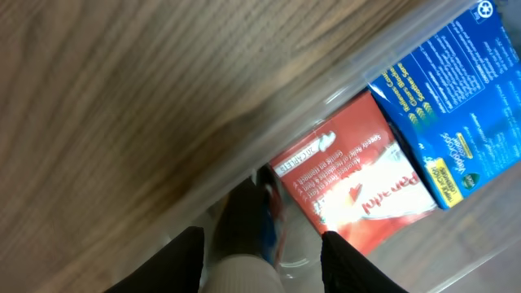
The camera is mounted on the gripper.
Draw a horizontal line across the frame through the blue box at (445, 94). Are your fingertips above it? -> no
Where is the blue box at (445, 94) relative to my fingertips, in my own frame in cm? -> 10.4 cm right / 3.5 cm up / 7.5 cm forward
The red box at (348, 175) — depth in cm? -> about 15.5 cm
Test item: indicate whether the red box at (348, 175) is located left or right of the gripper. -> right
